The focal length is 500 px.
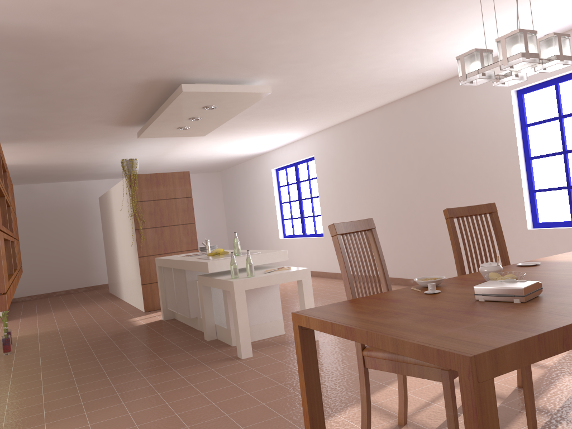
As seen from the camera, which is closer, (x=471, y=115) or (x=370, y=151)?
(x=471, y=115)

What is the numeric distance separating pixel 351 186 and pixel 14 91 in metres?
4.82

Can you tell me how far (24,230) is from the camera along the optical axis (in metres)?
10.7

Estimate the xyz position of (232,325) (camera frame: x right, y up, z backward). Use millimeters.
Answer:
(-491, -1025, -4555)

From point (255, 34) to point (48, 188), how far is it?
8.85m

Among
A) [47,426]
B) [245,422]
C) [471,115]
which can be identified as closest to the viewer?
[245,422]

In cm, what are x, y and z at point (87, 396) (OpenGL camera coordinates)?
(-143, -131, -358)

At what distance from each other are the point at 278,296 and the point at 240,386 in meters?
1.46

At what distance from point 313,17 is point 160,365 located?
303 centimetres

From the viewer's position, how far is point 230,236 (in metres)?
12.6

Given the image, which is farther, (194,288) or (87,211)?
(87,211)

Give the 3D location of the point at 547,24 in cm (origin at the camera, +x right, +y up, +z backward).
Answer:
(223, 163, -423)

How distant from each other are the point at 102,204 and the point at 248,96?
612cm

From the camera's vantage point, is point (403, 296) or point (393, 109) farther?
point (393, 109)

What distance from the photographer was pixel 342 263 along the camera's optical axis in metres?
2.29

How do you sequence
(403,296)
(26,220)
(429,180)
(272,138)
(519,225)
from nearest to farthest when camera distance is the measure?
(403,296) → (519,225) → (429,180) → (272,138) → (26,220)

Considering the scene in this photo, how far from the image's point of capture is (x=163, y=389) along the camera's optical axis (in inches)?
139

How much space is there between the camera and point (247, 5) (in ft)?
10.5

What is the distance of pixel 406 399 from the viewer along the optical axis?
98.3 inches

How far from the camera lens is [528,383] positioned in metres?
2.26

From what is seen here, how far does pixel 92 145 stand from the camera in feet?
23.7

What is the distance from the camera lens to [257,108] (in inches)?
240

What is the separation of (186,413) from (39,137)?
470cm
